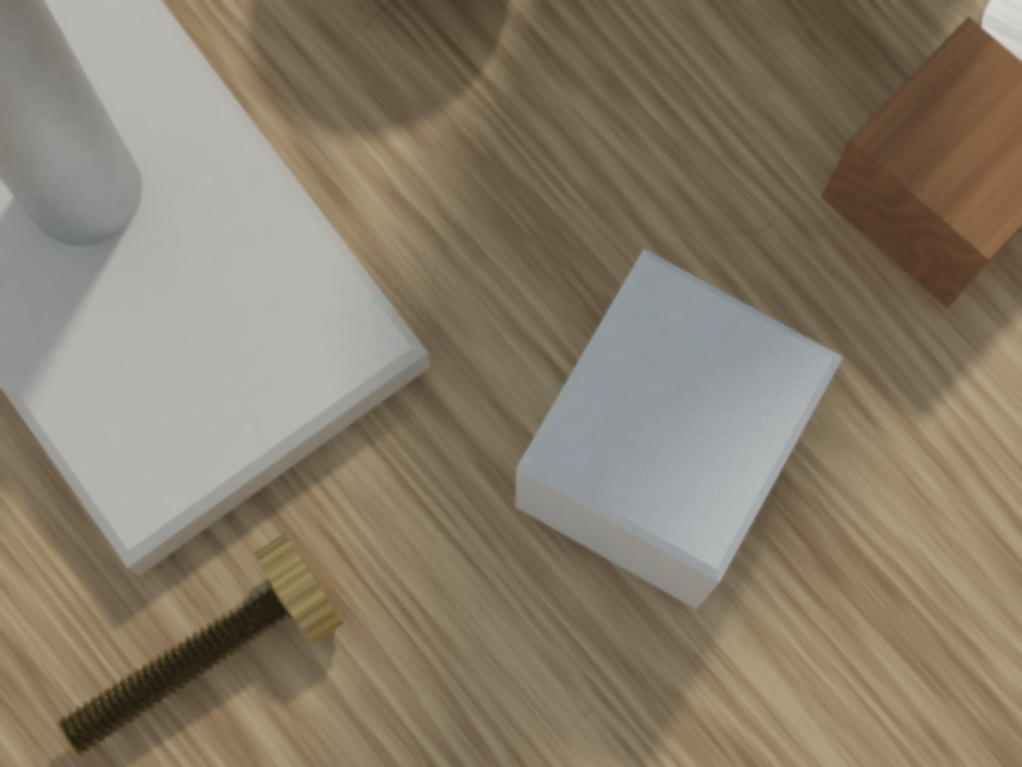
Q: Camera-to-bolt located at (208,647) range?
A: 33.2 cm
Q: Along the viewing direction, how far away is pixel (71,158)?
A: 30.7 cm
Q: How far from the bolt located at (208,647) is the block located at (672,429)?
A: 9.1 cm
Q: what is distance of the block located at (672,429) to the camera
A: 31.0 cm
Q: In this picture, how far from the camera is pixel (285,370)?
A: 34.0 cm
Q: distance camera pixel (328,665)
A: 34.3 cm
